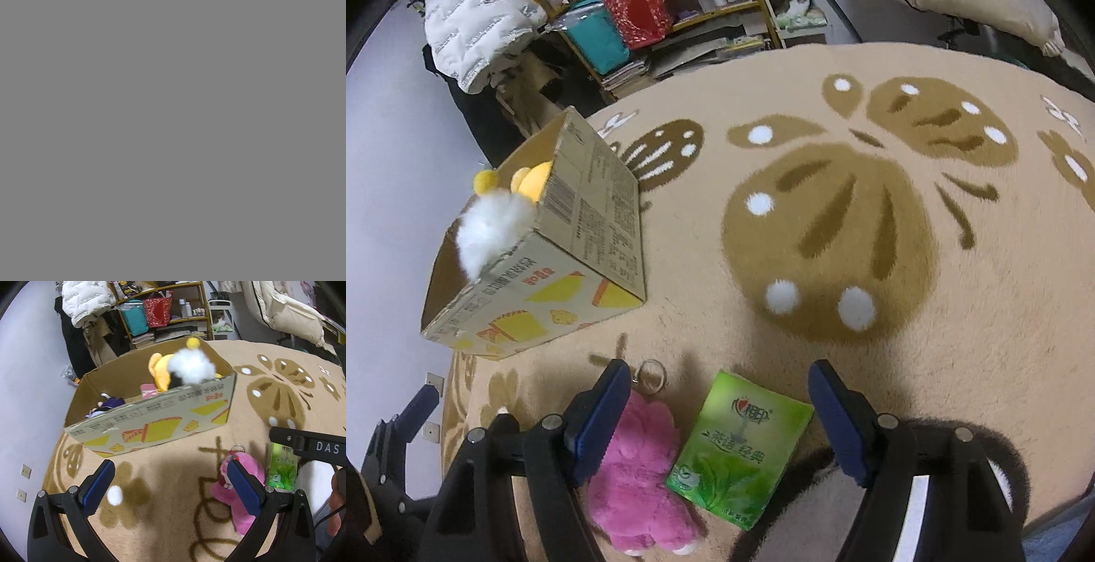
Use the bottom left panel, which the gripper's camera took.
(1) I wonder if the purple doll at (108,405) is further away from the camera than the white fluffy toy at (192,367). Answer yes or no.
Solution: yes
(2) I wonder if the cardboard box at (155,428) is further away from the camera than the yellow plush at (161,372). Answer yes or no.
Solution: no
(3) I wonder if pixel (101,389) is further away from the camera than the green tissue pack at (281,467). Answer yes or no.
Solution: yes
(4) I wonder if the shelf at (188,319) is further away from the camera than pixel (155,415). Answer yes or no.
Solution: yes
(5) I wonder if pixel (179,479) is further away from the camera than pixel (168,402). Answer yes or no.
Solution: yes
